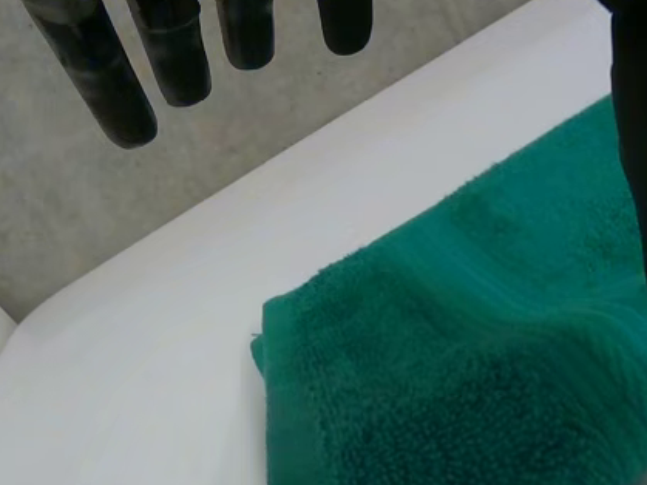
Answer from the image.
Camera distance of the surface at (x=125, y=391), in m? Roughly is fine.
about 0.34 metres

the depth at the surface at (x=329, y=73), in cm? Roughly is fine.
about 65 centimetres

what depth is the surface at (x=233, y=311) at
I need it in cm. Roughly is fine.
about 36 centimetres

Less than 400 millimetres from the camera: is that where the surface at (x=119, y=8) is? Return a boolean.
false

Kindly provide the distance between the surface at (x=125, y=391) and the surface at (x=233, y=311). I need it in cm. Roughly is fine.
about 7 centimetres

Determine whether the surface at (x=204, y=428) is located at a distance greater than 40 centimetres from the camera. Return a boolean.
false

